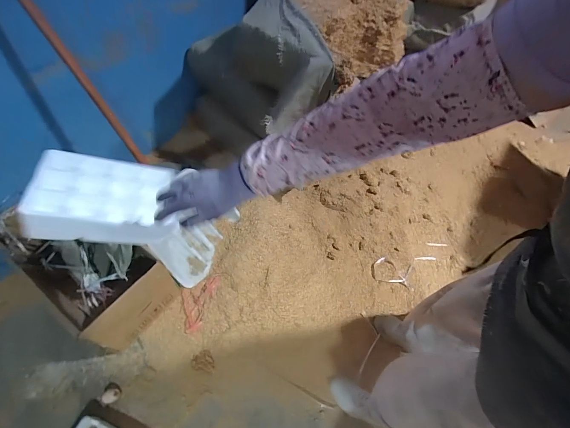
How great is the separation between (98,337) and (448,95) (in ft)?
3.59

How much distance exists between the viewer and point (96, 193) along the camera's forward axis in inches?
22.17

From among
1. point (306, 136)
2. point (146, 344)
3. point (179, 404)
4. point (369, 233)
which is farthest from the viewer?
point (369, 233)

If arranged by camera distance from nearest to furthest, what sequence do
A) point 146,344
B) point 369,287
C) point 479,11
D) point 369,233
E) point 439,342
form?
1. point 439,342
2. point 146,344
3. point 369,287
4. point 369,233
5. point 479,11

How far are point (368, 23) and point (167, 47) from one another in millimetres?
917

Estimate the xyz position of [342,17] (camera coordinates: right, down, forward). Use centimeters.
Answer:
(20.4, -69.3, 96.7)

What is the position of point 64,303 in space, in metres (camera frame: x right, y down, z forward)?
(-0.917, 0.371, 1.137)

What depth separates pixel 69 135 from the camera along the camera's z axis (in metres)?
1.05

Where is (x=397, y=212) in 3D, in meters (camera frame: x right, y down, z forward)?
(0.612, -0.006, 1.487)

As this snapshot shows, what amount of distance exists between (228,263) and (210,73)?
3.065ft

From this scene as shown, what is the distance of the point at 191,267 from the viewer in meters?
1.25

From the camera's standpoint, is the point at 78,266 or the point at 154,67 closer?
the point at 78,266

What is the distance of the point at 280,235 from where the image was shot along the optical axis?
1.37 metres

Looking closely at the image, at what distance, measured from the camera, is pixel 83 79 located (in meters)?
0.85

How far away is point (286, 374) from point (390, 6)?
147.8 cm

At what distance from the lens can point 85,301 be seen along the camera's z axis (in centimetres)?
111.1

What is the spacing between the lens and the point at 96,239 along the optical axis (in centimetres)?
53.4

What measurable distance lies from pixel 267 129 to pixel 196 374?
950 mm

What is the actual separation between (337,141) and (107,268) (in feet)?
3.78

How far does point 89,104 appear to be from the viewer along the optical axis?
1000mm

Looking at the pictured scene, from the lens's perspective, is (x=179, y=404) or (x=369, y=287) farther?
(x=369, y=287)

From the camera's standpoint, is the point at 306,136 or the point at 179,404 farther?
the point at 179,404

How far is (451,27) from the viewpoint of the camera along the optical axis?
5.266 feet
